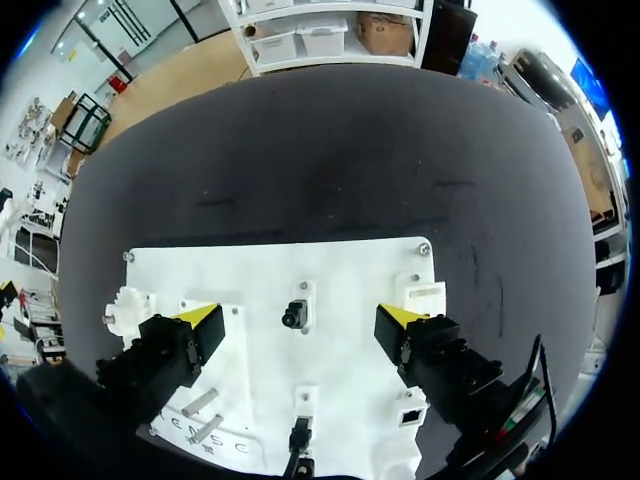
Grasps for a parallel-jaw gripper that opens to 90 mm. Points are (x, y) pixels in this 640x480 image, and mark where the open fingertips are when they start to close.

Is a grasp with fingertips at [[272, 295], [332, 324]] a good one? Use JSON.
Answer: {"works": true}

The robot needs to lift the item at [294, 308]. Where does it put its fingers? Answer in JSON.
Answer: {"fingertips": [[278, 308], [324, 311]]}

